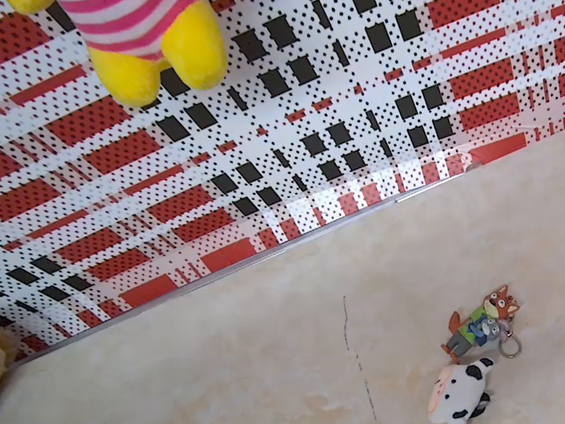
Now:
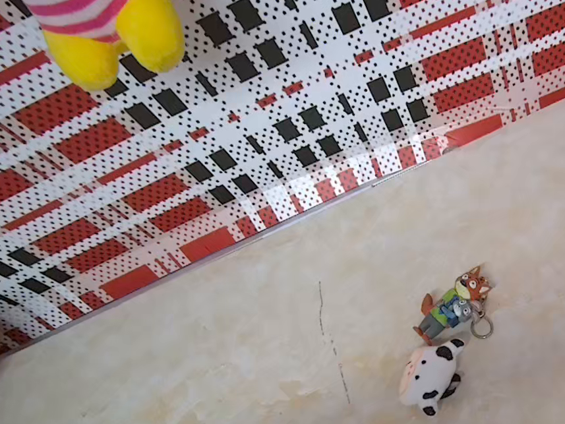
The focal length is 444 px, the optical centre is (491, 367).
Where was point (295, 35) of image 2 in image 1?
[327, 52]
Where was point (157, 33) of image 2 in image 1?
[201, 52]
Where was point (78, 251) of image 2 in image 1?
[99, 260]
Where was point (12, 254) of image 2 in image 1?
[34, 262]
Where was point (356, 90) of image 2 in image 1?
[384, 107]
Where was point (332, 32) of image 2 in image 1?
[364, 51]
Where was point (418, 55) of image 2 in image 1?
[447, 74]
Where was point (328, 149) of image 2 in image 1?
[353, 164]
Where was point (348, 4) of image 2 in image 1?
[381, 24]
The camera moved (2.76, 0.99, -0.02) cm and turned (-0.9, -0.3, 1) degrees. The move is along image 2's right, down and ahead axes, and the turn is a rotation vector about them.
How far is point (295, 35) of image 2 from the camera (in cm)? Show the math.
Same point in image 1: (327, 52)
Lens distortion: small, but non-square pixels can throw off triangulation
Depth by eye ≈ 42.4 cm
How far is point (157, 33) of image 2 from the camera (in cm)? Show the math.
Same point in image 1: (201, 52)
Lens distortion: small, but non-square pixels can throw off triangulation
Depth by eye ≈ 30.2 cm
